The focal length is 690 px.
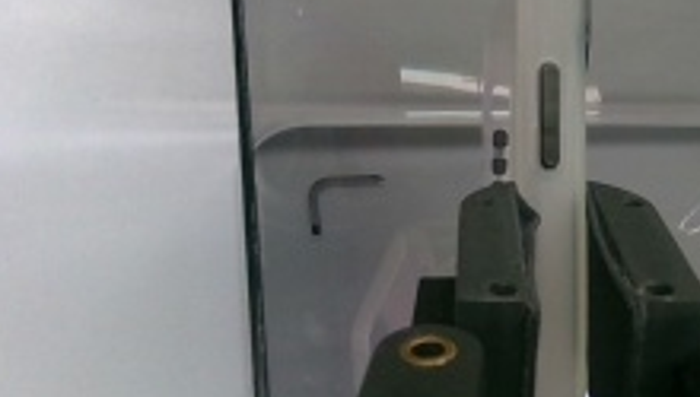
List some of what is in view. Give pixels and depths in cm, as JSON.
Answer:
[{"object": "phone", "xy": [545, 61], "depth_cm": 9.3}]

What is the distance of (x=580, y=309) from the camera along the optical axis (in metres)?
0.089

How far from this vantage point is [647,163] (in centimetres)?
23.1

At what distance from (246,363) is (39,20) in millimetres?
122

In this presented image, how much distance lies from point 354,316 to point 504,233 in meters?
0.108

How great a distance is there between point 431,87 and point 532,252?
0.482 feet

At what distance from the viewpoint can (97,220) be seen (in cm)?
19.6

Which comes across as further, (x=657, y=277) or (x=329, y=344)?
(x=329, y=344)

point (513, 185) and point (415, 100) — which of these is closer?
point (513, 185)

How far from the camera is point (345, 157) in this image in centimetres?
21.6

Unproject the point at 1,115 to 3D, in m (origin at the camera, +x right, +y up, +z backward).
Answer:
(-0.093, 0.022, -0.208)

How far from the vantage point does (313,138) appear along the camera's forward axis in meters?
0.217

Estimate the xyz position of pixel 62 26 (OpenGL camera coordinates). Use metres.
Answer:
(-0.084, 0.051, -0.225)

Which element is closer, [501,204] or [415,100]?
[501,204]

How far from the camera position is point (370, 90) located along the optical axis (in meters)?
0.229

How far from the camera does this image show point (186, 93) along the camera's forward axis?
0.219m

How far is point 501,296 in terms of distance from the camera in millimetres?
76

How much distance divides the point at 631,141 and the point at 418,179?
0.271 feet
